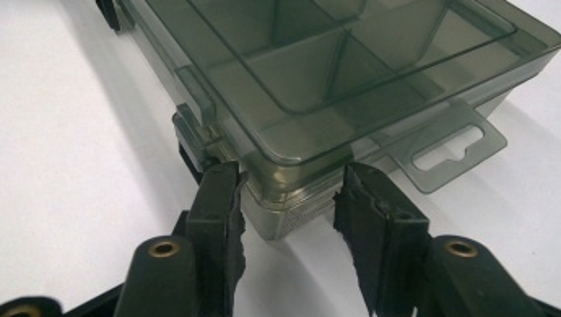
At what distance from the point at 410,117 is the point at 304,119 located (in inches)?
1.13

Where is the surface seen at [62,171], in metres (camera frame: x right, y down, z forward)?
(-0.088, 0.005, 0.138)

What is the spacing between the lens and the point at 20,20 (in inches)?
7.44

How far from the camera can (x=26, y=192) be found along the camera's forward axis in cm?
13.1

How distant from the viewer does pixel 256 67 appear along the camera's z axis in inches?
3.88

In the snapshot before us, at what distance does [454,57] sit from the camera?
0.118 metres

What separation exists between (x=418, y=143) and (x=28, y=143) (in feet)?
0.496

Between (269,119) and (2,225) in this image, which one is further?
(2,225)

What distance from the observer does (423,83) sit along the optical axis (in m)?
0.104

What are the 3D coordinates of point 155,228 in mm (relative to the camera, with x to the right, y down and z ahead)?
(-47, 26, 129)

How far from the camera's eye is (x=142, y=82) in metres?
0.171

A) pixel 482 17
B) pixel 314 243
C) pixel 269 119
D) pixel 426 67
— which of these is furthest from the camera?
pixel 482 17

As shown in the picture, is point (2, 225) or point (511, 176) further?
point (511, 176)

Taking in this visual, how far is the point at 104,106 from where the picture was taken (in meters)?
0.160

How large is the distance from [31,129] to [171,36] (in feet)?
0.294

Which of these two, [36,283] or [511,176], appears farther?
[511,176]

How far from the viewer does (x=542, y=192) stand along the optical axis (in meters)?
0.159

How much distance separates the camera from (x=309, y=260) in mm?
129

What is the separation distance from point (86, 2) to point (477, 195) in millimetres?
231

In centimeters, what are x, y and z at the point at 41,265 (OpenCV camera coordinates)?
(-8.2, 3.7, 11.6)

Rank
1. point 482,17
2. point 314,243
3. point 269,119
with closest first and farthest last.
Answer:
point 269,119
point 314,243
point 482,17

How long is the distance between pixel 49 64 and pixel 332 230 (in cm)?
15.9

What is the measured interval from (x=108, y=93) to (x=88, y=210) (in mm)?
62
